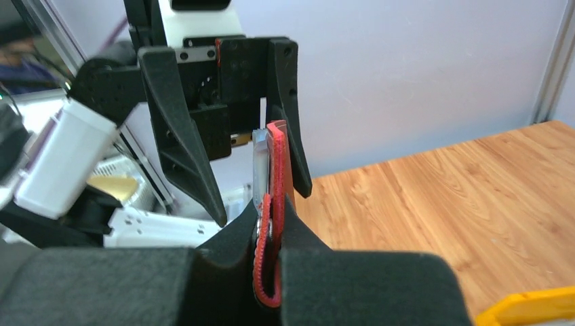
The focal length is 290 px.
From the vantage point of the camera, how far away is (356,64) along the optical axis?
0.639 metres

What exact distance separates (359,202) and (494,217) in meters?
0.258

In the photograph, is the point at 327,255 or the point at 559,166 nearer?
the point at 327,255

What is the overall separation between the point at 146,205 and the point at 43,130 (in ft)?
1.140

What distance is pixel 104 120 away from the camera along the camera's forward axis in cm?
30.1

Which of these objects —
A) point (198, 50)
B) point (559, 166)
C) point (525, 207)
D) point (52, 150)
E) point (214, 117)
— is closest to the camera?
point (198, 50)

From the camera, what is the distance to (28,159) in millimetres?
417

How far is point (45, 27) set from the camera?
514 mm

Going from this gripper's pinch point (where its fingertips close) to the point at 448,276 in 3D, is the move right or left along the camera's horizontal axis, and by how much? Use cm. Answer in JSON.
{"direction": "right", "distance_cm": 2.5}

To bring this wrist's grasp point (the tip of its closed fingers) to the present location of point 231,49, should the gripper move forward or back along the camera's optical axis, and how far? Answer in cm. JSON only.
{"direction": "forward", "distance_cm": 6.4}

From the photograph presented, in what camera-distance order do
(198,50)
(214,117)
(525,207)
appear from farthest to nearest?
(525,207) → (214,117) → (198,50)

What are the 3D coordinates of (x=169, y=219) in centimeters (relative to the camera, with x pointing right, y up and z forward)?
(-17.8, -9.0, 44.9)

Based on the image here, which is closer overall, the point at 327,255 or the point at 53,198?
the point at 327,255

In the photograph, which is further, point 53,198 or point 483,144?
point 483,144

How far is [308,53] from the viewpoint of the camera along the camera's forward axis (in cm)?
61.7

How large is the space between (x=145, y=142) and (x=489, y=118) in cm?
86.9

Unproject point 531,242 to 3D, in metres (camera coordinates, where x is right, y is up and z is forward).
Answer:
(0.429, -0.140, 0.502)

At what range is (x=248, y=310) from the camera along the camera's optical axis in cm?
6.8

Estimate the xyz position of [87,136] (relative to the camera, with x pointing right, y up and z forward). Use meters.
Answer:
(-0.213, 0.026, 0.311)

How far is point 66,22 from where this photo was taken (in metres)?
0.532

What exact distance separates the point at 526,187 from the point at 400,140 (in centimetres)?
28.0

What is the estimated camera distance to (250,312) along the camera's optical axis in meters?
0.071

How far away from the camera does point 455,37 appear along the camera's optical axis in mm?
628

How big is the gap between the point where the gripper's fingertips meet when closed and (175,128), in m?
0.085

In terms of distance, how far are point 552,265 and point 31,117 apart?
87.2cm

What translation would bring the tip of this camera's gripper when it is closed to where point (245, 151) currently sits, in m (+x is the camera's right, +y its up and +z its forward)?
(-0.095, 0.045, 0.596)

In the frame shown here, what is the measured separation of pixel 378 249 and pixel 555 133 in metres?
0.540
